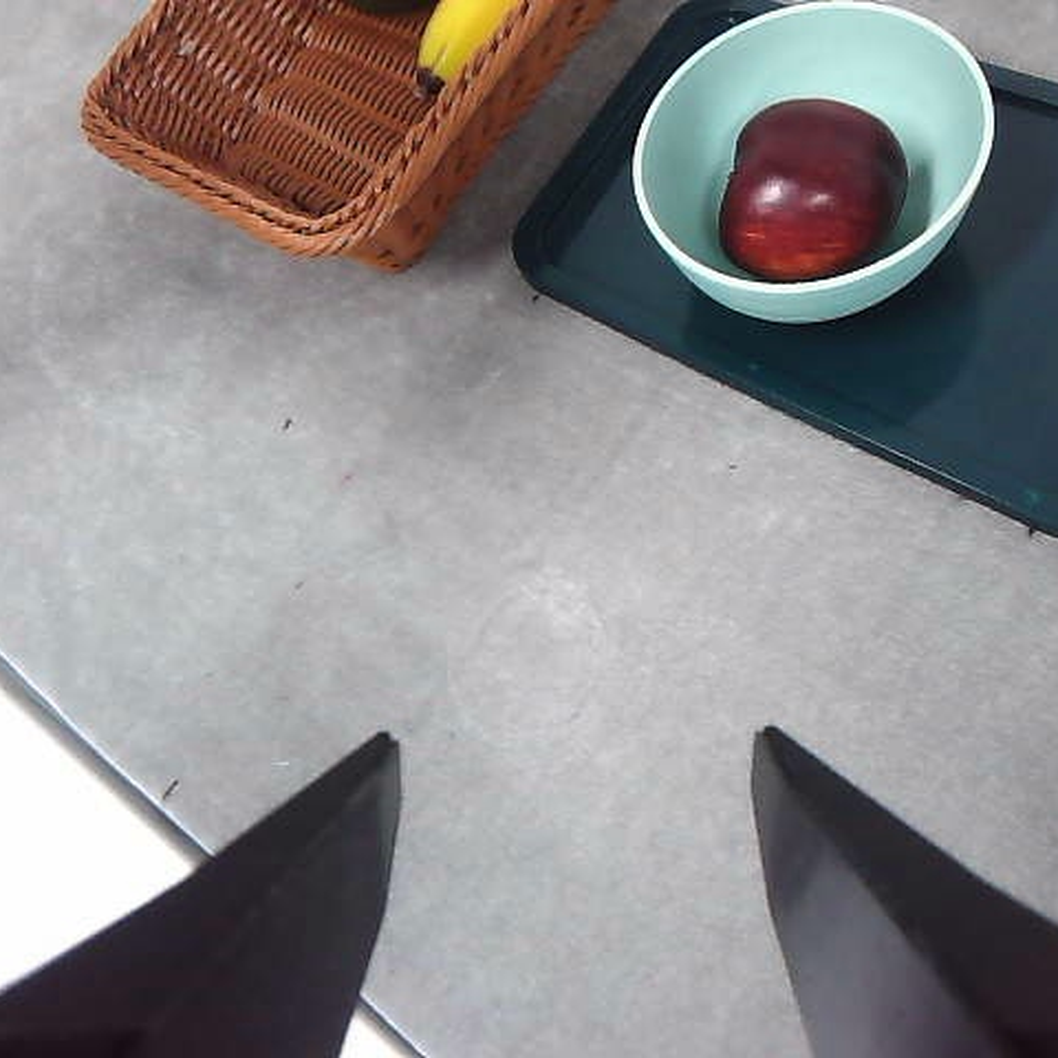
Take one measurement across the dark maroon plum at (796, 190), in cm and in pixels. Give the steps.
True size ≈ 6.0 cm
Endpoints: (726, 190), (902, 190)
Size in pixels = 902 − 726 = 176 px
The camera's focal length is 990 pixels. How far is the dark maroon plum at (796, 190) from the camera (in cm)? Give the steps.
Distance = focal length × true size ÷ size in pixels = 990 × 6.0 ÷ 176 = 33.8 cm
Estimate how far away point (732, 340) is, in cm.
38.6
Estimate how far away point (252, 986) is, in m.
0.08
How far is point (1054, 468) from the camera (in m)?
0.33
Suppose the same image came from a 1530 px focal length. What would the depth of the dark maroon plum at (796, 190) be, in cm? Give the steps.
Distance = focal length × true size ÷ size in pixels = 1530 × 6.0 ÷ 176 = 52.2 cm
